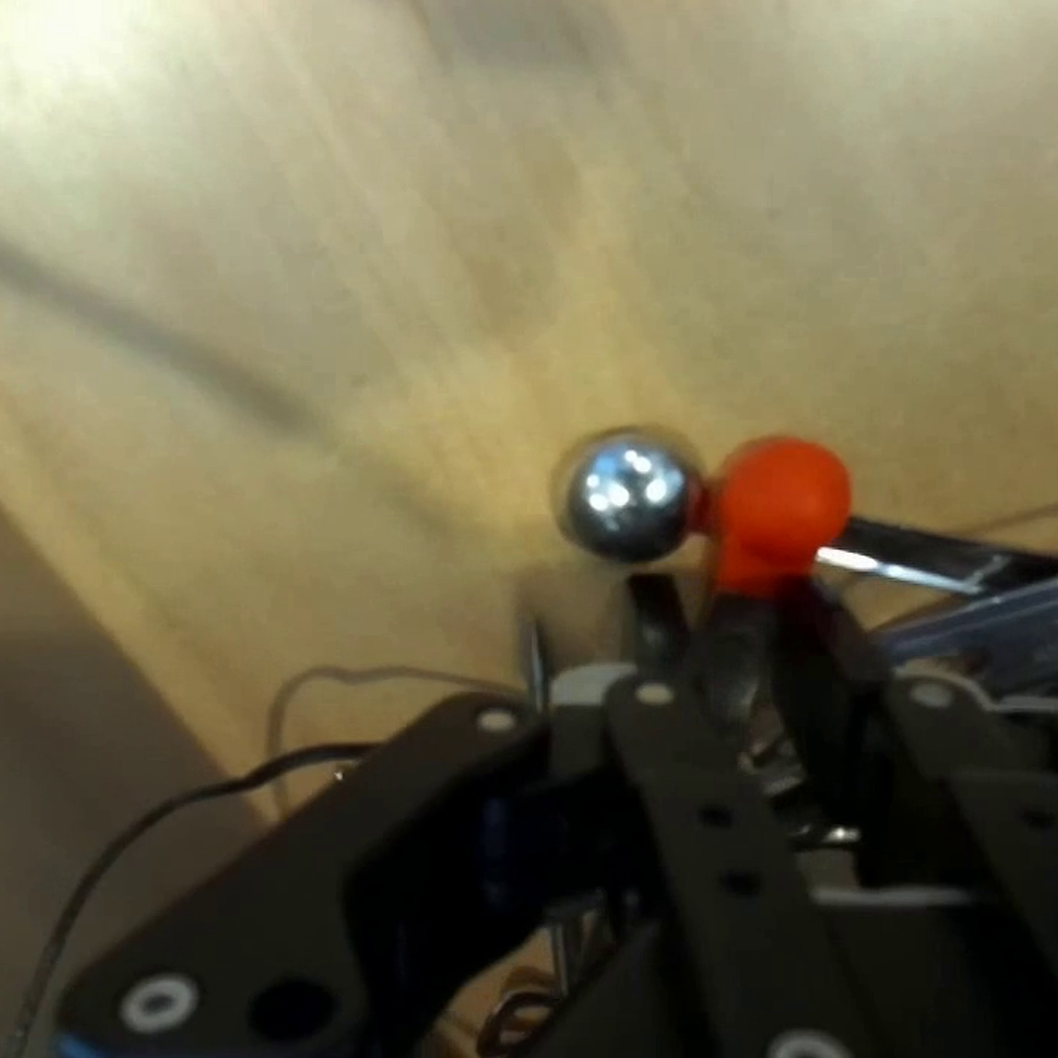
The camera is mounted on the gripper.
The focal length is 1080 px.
The width of the shiny silver ball is 21 millimetres.
From the lens, the shiny silver ball is about 162 millimetres away.
